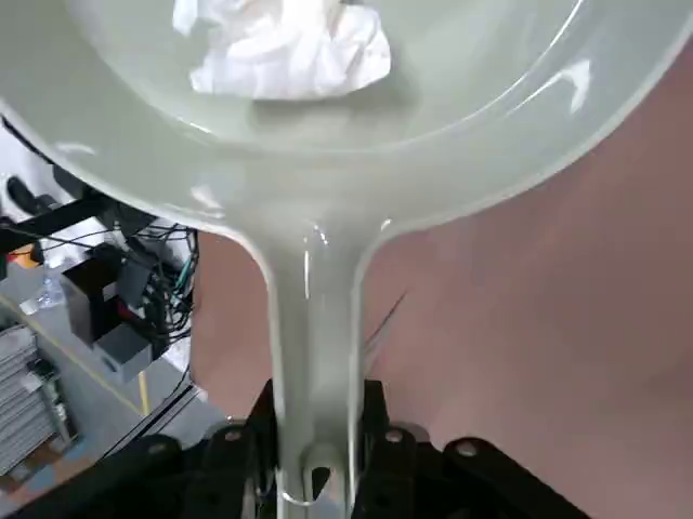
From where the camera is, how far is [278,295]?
0.12m

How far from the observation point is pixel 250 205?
0.13 meters

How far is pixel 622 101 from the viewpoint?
0.11m

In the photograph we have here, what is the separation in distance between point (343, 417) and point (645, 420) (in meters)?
0.51

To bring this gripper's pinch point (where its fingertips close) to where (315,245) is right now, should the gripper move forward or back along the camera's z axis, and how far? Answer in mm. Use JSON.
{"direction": "back", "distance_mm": 31}

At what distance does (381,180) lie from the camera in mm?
142

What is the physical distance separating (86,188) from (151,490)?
2.809 ft

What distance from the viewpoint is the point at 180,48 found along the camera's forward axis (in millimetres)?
148

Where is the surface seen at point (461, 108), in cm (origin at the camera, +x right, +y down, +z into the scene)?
(4.0, -5.6, 14.8)

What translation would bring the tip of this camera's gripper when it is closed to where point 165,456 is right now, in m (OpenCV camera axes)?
(-0.036, -0.004, -0.056)

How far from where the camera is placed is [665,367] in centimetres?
43.8

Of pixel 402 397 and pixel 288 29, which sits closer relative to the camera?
pixel 288 29

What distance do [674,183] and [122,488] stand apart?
432 mm

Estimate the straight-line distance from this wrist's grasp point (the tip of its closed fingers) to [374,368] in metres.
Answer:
0.55

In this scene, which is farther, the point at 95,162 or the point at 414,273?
the point at 414,273

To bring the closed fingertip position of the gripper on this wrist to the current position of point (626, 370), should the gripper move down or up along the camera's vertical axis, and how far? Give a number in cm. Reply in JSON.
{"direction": "down", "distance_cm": 6.6}

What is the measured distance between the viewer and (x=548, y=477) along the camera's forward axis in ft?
2.01

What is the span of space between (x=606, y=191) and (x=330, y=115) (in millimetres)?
334

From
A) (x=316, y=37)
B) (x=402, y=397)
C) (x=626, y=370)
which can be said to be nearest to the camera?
(x=316, y=37)

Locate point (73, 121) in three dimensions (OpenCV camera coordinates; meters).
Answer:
(-0.082, -0.043, 0.124)

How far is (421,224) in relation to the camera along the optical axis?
4.76 inches

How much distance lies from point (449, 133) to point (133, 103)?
0.366ft

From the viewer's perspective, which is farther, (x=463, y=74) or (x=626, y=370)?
(x=626, y=370)

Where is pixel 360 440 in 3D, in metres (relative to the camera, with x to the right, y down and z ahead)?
(0.004, 0.053, 0.127)

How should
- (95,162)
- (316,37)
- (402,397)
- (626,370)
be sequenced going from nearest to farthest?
(95,162)
(316,37)
(626,370)
(402,397)

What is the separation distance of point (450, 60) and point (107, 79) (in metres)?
0.12

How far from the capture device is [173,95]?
0.499 feet
